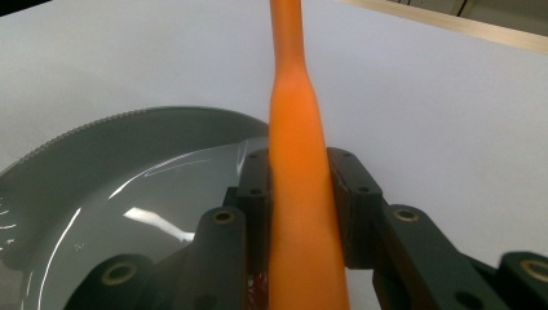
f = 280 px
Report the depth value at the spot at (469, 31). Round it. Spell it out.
thirty-six centimetres

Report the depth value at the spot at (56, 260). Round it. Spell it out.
thirteen centimetres

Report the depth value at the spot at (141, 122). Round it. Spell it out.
eighteen centimetres

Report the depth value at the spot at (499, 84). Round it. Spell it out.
twenty-five centimetres

